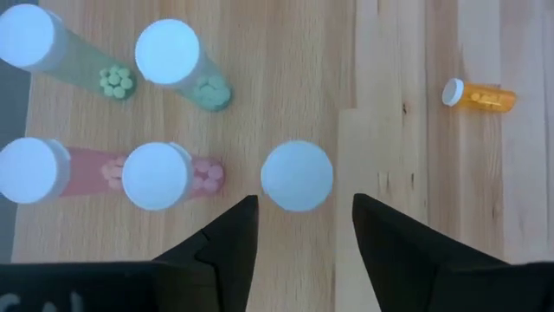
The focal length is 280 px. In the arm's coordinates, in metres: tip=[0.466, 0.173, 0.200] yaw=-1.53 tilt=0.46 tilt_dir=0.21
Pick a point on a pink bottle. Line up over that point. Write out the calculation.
Pink bottle: at (298, 176)
Where the gripper would land: (305, 207)
Error right in the image ~ -0.003 m
Error up in the image ~ 0.012 m
Image right, in the arm's axes = (cos(yaw), sin(yaw)) = (cos(-1.53), sin(-1.53)) = (0.041, -0.999)
Image up, in the arm's axes = (-sin(yaw), cos(yaw)) = (0.999, 0.041)
Move = error right * image right + error up * image up = -0.003 * (0.041, -0.999) + 0.012 * (0.999, 0.041) = (0.012, 0.003) m
Target = tip + move = (0.466, 0.173) + (0.012, 0.003) = (0.478, 0.176) m
Length of the move = sqrt(0.012**2 + 0.003**2) = 0.012 m
Already lined up (within 0.02 m)? 0.012 < 0.02, so yes
